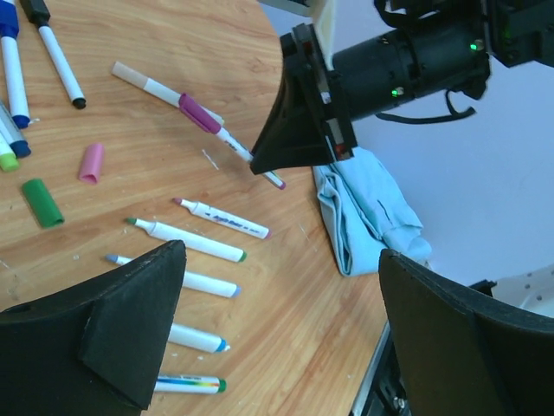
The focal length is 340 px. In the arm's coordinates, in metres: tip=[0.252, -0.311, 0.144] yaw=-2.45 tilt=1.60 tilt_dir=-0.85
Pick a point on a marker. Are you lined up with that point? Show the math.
Marker: at (162, 231)
Where the gripper would land, going straight down: (137, 335)
Gap right in the picture ~ -0.010 m, after correcting for the viewing angle (in raw pixels, the point is right of the landing spot)
Gap up in the picture ~ 0.076 m
Picture right, in the arm's axes = (cos(yaw), sin(yaw)) = (cos(-2.45), sin(-2.45)) = (-0.770, -0.638)
Picture up, in the arm's axes = (-sin(yaw), cos(yaw)) = (0.638, -0.770)
Move = gap right * picture right + gap up * picture up = -0.010 * (-0.770, -0.638) + 0.076 * (0.638, -0.770) = (0.056, -0.052) m
New position = tip + move = (0.252, -0.311) + (0.056, -0.052) = (0.308, -0.363) m
Length of the move = sqrt(0.056**2 + (-0.052)**2) = 0.076 m
Lined up (within 0.02 m)? 0.076 >= 0.02, so no
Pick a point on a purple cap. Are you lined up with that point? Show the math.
Purple cap: at (189, 107)
Where the gripper would land, going straight down: (137, 335)
Gap right in the picture ~ -0.029 m, after correcting for the viewing angle (in raw pixels, the point is right of the landing spot)
Gap up in the picture ~ 0.222 m
Picture right, in the arm's axes = (cos(yaw), sin(yaw)) = (cos(-2.45), sin(-2.45)) = (-0.770, -0.638)
Picture up, in the arm's axes = (-sin(yaw), cos(yaw)) = (0.638, -0.770)
Move = gap right * picture right + gap up * picture up = -0.029 * (-0.770, -0.638) + 0.222 * (0.638, -0.770) = (0.164, -0.152) m
New position = tip + move = (0.252, -0.311) + (0.164, -0.152) = (0.416, -0.463) m
Length of the move = sqrt(0.164**2 + (-0.152)**2) = 0.224 m
Lined up (within 0.02 m)? 0.224 >= 0.02, so no
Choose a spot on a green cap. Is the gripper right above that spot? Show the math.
Green cap: at (48, 216)
Where the gripper would land, going straight down: (137, 335)
Gap right in the picture ~ -0.080 m
Gap up in the picture ~ 0.047 m
Picture right, in the arm's axes = (cos(yaw), sin(yaw)) = (cos(-2.45), sin(-2.45)) = (-0.770, -0.638)
Picture up, in the arm's axes = (-sin(yaw), cos(yaw)) = (0.638, -0.770)
Move = gap right * picture right + gap up * picture up = -0.080 * (-0.770, -0.638) + 0.047 * (0.638, -0.770) = (0.092, 0.015) m
New position = tip + move = (0.252, -0.311) + (0.092, 0.015) = (0.344, -0.296) m
Length of the move = sqrt(0.092**2 + 0.015**2) = 0.093 m
Lined up (within 0.02 m)? 0.093 >= 0.02, so no
